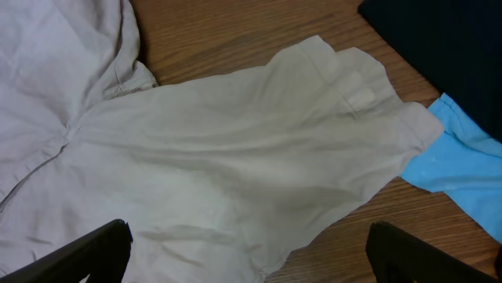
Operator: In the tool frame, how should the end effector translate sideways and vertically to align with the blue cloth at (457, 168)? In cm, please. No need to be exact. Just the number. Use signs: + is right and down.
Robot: [21, 6]
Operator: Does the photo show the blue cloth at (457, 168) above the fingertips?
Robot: yes
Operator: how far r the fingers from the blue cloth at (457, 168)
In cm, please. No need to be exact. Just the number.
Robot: 26
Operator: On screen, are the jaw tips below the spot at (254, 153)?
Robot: yes
